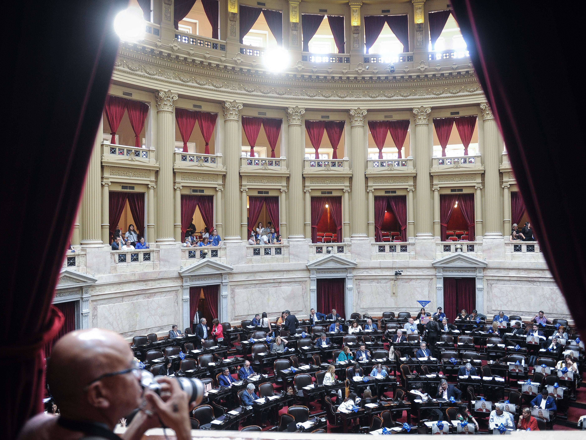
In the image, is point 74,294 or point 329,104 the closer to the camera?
point 74,294

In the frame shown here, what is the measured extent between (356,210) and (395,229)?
459 cm

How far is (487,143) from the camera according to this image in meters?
21.5

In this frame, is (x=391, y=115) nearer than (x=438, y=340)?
No

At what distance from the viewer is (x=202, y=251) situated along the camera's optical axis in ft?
62.7

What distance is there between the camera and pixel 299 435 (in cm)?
314

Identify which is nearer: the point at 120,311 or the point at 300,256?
the point at 120,311

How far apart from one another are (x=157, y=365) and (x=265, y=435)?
32.2 ft

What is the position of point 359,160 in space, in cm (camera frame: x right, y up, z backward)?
(369, 328, -2223)

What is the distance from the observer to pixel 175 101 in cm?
1955

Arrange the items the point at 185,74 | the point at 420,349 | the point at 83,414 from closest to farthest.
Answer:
the point at 83,414
the point at 420,349
the point at 185,74

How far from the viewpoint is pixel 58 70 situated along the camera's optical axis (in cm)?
226

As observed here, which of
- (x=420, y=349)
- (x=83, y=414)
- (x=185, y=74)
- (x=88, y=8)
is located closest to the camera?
(x=83, y=414)

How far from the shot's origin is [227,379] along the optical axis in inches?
446

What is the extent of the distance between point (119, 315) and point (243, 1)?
1663cm

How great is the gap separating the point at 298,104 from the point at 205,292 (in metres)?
11.1

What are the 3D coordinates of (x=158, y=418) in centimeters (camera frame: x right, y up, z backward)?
(-68, -100, -200)

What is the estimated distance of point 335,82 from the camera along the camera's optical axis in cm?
2187

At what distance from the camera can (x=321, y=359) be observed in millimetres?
14551

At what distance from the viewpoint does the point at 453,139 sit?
1110 inches

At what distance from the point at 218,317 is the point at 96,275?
239 inches

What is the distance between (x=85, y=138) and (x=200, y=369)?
10.8 meters

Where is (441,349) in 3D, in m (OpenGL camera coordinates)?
(5.25, -4.57, -14.19)
